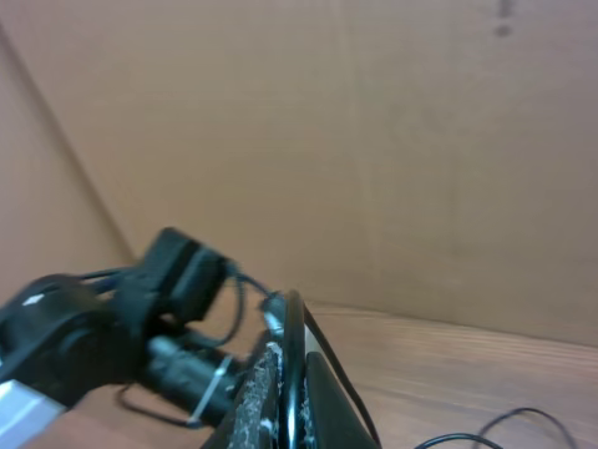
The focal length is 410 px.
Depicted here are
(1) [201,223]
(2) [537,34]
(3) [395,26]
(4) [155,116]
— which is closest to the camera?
(2) [537,34]

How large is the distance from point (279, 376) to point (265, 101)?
592 millimetres

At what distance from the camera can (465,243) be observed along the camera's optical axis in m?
0.642

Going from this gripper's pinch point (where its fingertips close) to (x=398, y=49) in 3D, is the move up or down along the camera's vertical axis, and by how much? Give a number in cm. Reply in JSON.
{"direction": "up", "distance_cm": 25.3}

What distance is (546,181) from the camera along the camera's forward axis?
529 millimetres

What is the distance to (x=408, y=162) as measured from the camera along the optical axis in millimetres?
594

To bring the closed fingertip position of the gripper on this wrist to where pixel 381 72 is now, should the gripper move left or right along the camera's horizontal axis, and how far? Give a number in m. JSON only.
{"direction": "right", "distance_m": 0.109}

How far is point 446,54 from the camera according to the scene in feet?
1.586

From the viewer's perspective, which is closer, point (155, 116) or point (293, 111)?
point (293, 111)

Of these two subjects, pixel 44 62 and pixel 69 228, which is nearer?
pixel 44 62

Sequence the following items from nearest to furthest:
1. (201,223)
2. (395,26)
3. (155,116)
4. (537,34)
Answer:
(537,34)
(395,26)
(155,116)
(201,223)

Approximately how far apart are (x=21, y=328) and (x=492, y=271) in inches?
24.85

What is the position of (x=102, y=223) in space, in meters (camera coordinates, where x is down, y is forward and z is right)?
(-0.002, 1.090, -0.530)

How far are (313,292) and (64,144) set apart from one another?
0.695 m

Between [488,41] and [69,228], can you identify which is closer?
[488,41]

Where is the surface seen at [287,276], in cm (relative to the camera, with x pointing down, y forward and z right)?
(11.2, 88.0, -2.6)

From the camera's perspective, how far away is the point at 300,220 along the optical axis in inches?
29.79

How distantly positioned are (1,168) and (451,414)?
995 millimetres

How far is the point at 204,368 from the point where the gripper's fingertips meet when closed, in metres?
0.251

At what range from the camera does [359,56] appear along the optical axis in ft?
1.727

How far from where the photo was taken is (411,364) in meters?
0.719

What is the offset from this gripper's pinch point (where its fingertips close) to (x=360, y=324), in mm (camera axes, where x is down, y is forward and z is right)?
(168, 722, 124)

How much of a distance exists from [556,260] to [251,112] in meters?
0.518

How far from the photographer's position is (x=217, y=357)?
33.1cm

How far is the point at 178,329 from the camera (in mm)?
332

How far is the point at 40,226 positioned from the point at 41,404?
830 mm

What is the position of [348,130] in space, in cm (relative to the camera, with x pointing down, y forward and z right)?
(-14.0, 60.0, 7.3)
